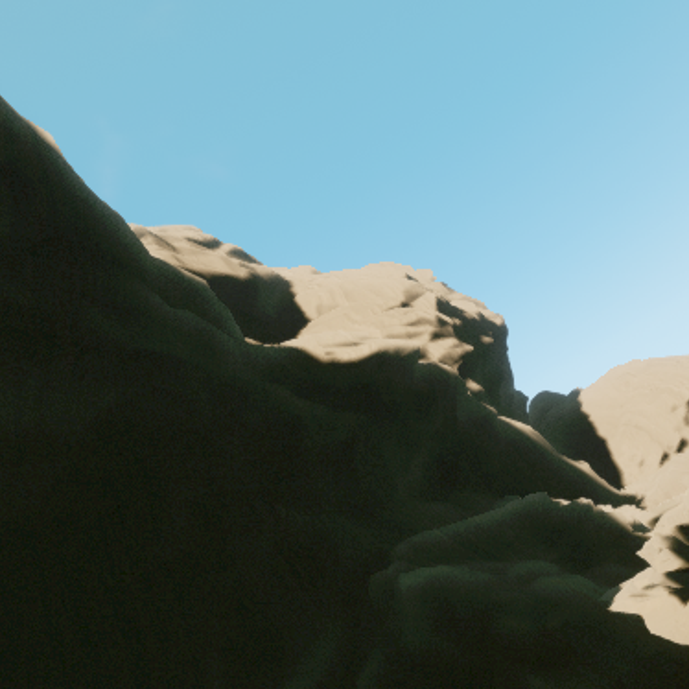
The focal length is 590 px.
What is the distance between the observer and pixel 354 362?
3277cm

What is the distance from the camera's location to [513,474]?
37.6 metres

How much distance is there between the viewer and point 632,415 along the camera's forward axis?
48.0m

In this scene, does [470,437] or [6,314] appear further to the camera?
[470,437]

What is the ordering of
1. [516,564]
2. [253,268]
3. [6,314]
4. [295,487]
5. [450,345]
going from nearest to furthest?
1. [6,314]
2. [516,564]
3. [295,487]
4. [450,345]
5. [253,268]

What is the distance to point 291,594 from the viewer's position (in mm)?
18991

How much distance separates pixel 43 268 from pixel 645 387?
158ft

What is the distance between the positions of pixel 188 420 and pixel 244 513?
408cm

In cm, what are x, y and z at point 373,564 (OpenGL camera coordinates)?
(116, -837, -2220)

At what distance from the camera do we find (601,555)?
76.9 ft

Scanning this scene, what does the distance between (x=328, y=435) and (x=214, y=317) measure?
8510 mm

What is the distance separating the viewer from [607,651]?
15.3 meters

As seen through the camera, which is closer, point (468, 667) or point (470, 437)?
point (468, 667)

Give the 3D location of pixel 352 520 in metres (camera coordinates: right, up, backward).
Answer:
(0.43, -7.34, -24.46)

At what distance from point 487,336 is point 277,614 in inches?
1653

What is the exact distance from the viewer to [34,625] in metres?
14.3

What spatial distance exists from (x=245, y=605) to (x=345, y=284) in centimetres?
4163

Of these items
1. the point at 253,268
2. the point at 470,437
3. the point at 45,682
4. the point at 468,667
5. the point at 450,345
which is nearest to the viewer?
the point at 45,682

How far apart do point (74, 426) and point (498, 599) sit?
45.7 ft

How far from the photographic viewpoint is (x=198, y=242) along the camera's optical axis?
5984 centimetres

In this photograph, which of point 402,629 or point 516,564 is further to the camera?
point 516,564

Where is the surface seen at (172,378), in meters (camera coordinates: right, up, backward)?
(-6.14, -1.26, -21.94)

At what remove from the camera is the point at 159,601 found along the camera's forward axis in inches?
634
